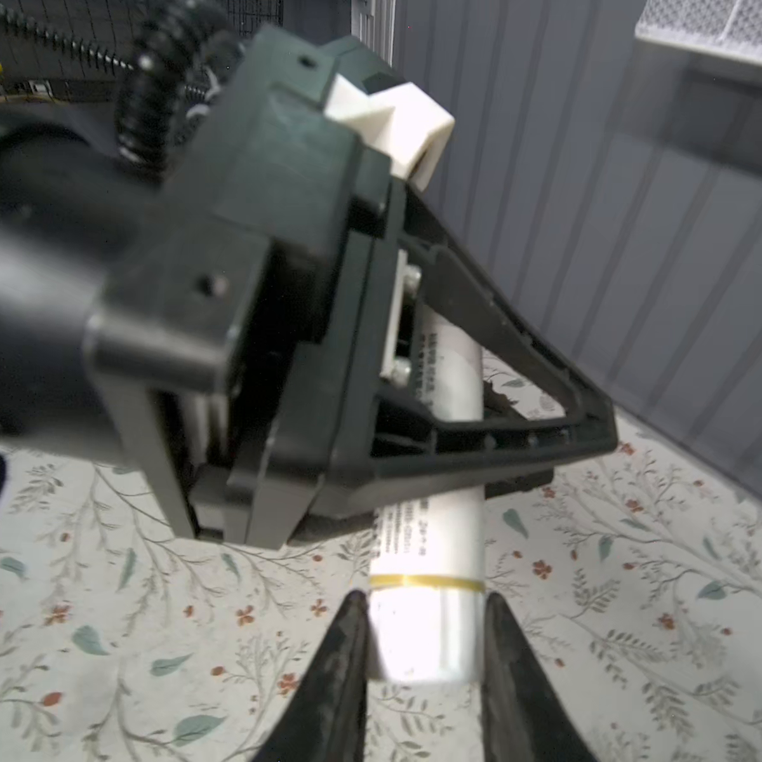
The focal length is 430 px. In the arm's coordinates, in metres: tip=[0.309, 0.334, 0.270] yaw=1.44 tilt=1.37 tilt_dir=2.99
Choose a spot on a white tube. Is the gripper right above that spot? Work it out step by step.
White tube: at (432, 547)
Where the gripper would land: (422, 615)
Gap right in the picture ≈ 0.000 m
Gap up in the picture ≈ 0.003 m
Picture right, in the arm's axes = (cos(yaw), sin(yaw)) = (cos(1.44), sin(1.44)) = (0.130, 0.991)
Picture up, in the arm's axes = (-sin(yaw), cos(yaw)) = (-0.991, 0.130)
Move = gap right × picture right + gap up × picture up = 0.000 × (0.130, 0.991) + 0.003 × (-0.991, 0.130) = (-0.003, 0.000) m
New position = tip + move = (0.309, 0.334) + (-0.003, 0.000) = (0.306, 0.334) m
Length of the move = √((-0.003)² + 0.000²) = 0.003 m
Lined up (within 0.02 m)? 0.003 < 0.02, so yes
